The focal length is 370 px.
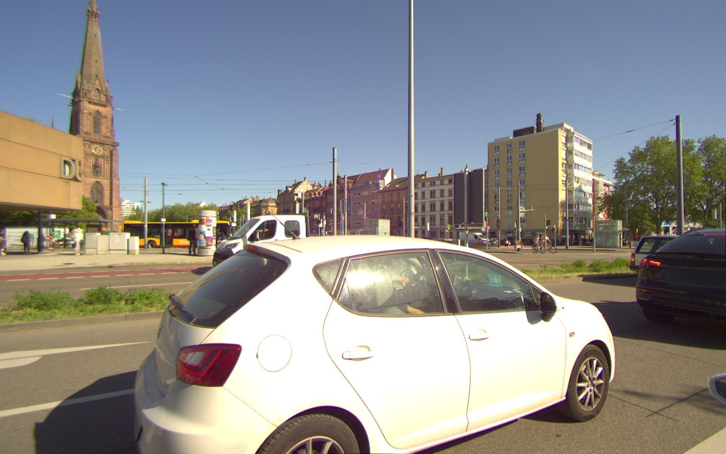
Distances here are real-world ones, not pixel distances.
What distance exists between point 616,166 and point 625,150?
3.72 meters

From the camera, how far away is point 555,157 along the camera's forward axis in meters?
75.7

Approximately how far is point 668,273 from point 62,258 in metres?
24.9

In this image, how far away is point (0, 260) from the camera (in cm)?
1771

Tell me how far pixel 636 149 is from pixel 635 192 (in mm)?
9599

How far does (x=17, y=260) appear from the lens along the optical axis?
17.6 m

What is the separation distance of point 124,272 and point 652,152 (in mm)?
84125

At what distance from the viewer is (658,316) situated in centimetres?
632

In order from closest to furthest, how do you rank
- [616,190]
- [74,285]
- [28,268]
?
[74,285]
[28,268]
[616,190]

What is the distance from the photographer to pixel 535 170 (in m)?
78.6

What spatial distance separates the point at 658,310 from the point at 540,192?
79.0 metres

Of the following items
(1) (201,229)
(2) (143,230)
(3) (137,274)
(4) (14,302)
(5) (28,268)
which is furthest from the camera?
(2) (143,230)

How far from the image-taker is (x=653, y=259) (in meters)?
5.82

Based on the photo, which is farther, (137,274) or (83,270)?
(83,270)

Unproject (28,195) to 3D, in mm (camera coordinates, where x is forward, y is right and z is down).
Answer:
(21311, -19296, -1861)

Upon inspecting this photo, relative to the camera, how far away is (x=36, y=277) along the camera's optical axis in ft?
37.0

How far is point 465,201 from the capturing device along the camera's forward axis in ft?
38.4

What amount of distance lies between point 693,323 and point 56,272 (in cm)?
1707

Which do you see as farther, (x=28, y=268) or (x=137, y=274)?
(x=28, y=268)

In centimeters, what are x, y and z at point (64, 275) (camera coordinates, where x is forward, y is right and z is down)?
(1199, -971, 141)

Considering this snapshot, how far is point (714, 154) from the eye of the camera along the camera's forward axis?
67786 millimetres

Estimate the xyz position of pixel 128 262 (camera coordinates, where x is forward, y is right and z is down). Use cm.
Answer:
(1705, -1086, 143)

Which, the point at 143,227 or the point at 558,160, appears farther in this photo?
the point at 558,160
